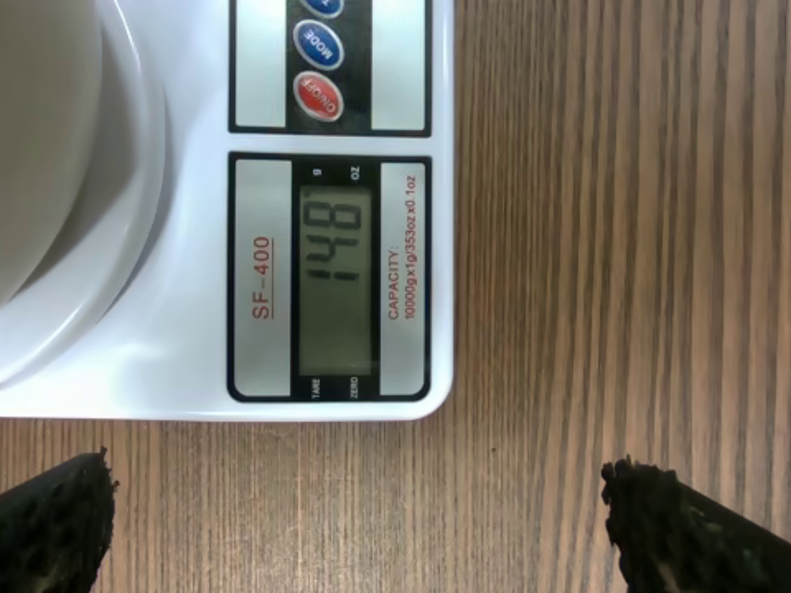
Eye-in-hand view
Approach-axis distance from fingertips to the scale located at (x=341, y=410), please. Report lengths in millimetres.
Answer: about 48mm
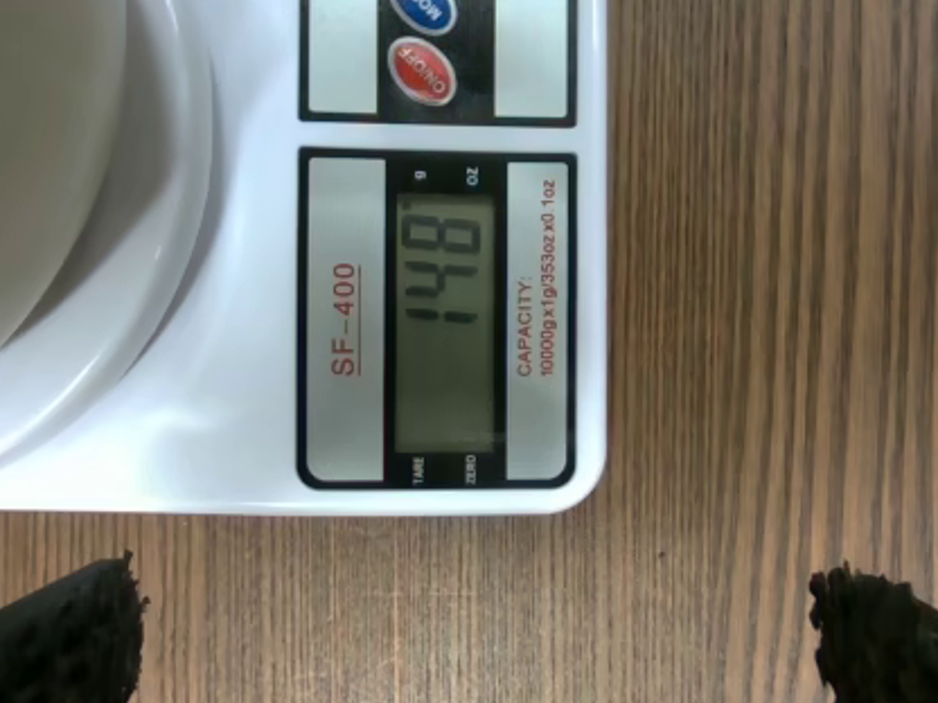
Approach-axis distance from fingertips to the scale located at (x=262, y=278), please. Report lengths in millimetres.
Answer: about 65mm
